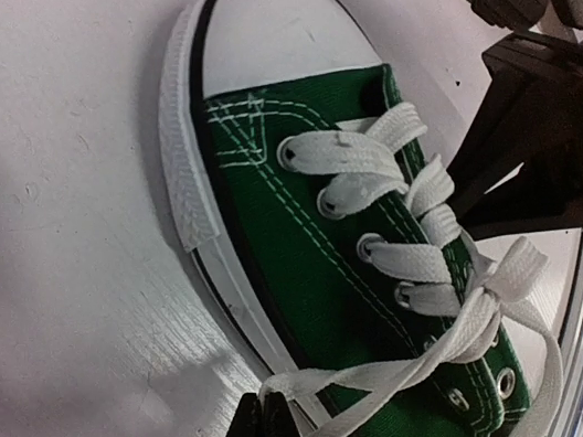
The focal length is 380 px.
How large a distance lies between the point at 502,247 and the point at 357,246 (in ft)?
0.517

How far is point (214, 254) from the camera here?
0.100 m

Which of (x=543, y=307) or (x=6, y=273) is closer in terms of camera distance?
(x=6, y=273)

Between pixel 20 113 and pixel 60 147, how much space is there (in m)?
0.019

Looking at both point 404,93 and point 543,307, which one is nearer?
point 404,93

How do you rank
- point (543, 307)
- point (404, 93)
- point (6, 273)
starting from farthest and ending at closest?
point (543, 307)
point (404, 93)
point (6, 273)

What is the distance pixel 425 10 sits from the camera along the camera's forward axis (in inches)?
9.23

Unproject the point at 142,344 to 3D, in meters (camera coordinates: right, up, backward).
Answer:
(-0.044, -0.038, -0.103)

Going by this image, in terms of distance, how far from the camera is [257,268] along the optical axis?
9.8 cm

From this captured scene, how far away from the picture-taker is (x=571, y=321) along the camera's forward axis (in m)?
0.246

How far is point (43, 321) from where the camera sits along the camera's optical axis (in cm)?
8.9

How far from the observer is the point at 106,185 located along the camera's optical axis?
10.7 centimetres

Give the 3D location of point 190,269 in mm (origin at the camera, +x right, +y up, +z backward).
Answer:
(-32, -16, -115)

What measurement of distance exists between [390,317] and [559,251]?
0.253 m

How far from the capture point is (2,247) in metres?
0.087

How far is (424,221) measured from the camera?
0.100 m

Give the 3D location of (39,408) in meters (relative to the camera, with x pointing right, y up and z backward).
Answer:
(-0.072, -0.056, -0.082)

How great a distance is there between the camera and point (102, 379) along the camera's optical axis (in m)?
0.094

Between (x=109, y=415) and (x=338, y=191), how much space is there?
93 mm

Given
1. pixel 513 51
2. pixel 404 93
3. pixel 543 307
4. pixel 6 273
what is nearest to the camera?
pixel 6 273

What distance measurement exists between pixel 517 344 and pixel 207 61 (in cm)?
23.4

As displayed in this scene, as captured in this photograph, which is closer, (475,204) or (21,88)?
(21,88)

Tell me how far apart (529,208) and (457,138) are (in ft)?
0.268
